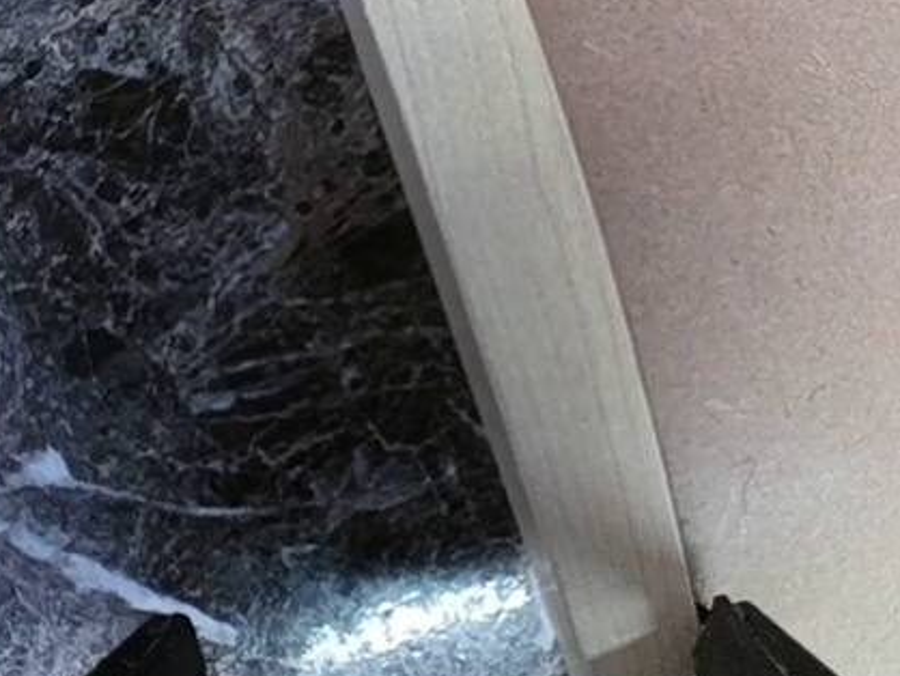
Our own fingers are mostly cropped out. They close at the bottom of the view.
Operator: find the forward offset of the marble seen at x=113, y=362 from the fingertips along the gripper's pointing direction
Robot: About 2.4 cm.
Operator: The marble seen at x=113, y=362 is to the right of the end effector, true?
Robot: no
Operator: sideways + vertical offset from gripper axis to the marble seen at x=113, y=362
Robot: 5.0 cm to the left and 3.2 cm up.
